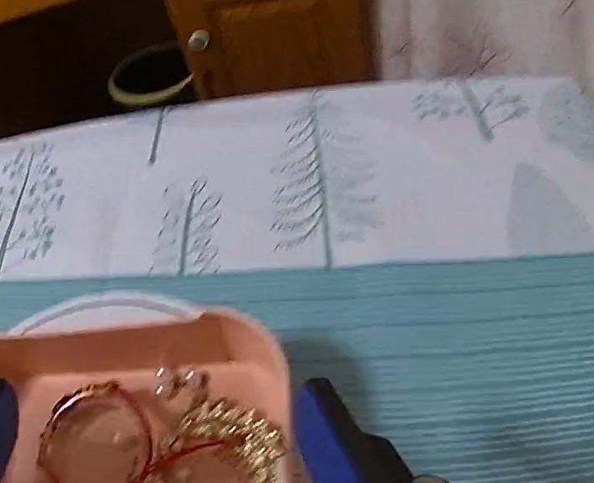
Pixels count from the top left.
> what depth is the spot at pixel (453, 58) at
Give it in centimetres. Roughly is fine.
Approximately 56 cm
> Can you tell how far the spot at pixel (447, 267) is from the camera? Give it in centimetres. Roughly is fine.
Approximately 26 cm
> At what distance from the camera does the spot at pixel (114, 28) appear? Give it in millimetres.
Approximately 1206 mm
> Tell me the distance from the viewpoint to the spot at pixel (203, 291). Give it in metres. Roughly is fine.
Approximately 0.27 m
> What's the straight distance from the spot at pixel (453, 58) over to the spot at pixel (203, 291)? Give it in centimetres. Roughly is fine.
Approximately 44 cm
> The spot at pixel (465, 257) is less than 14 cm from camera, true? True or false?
False
